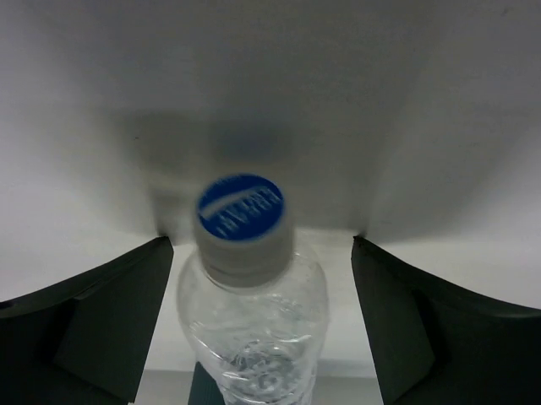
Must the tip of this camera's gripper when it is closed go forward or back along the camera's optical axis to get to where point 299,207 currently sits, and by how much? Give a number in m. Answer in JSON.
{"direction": "back", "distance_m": 0.019}

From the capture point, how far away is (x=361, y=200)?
12.5cm

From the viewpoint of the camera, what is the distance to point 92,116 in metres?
0.094

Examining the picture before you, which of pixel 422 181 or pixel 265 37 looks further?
pixel 422 181

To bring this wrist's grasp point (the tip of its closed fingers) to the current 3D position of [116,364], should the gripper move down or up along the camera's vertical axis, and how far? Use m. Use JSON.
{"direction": "down", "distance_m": 0.030}

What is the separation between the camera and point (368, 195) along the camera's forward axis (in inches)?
4.81

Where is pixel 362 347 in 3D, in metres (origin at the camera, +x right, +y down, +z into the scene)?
(0.102, 0.166, 0.379)

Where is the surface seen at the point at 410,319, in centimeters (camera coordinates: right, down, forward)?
(3.5, 3.0, 8.5)

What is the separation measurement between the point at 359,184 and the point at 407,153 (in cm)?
2.0

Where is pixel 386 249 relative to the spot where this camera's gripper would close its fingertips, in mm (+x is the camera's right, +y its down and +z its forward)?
(61, 4, 11)

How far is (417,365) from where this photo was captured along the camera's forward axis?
3.20 inches

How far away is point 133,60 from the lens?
7.8 centimetres

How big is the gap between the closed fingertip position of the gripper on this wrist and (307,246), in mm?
26

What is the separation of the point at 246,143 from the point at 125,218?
0.074 metres

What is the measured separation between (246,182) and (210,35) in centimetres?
4.7

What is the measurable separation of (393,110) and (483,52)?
2.3 cm

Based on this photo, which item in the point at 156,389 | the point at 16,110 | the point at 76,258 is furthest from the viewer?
the point at 156,389

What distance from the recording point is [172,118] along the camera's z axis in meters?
0.093

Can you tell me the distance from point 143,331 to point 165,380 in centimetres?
62.6

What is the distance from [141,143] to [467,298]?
9.9cm

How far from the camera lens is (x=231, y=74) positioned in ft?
0.265

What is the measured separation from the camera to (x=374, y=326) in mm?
114

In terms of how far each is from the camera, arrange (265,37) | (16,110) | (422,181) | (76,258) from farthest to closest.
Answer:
(76,258), (422,181), (16,110), (265,37)

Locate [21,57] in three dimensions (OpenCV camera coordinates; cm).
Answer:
(-6.1, -3.5, 7.9)

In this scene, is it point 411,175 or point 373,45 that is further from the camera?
point 411,175

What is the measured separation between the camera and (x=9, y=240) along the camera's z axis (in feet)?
0.548
